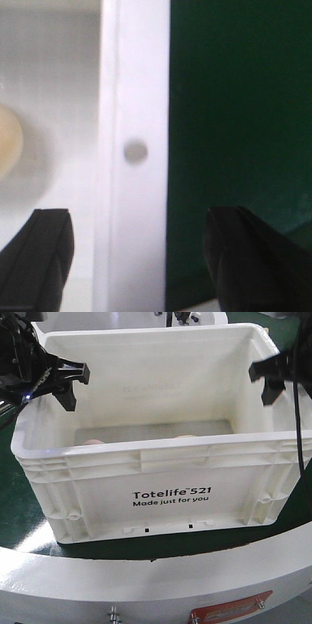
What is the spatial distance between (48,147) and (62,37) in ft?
0.332

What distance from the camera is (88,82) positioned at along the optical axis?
291 mm

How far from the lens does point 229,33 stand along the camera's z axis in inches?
12.14

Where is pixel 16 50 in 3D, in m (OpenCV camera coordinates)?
(-0.126, -0.095, 0.283)

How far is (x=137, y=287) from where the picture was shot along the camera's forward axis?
0.270ft

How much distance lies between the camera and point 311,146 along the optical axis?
0.312m

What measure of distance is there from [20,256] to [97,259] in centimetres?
2.0

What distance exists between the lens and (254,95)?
0.310 meters

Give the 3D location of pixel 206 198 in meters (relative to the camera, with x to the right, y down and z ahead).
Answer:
(0.047, 0.040, 0.308)

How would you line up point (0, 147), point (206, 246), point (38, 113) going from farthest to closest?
1. point (38, 113)
2. point (0, 147)
3. point (206, 246)

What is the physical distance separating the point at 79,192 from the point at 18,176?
0.057 meters

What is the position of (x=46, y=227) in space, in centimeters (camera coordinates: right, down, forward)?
(-3.2, 2.1, 9.4)

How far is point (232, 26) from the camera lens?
30.9 cm

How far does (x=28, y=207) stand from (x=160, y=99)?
0.815ft

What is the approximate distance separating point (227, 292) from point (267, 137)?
0.248 metres

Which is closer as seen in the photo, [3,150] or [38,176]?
[3,150]

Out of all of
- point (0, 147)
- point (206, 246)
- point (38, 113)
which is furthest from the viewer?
point (38, 113)

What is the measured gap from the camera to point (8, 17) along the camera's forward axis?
27.6 cm

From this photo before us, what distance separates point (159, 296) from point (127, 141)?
0.040m

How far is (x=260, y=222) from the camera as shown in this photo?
0.322 ft

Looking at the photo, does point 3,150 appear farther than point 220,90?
No

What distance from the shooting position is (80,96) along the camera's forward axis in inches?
11.47

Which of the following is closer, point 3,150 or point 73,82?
point 3,150
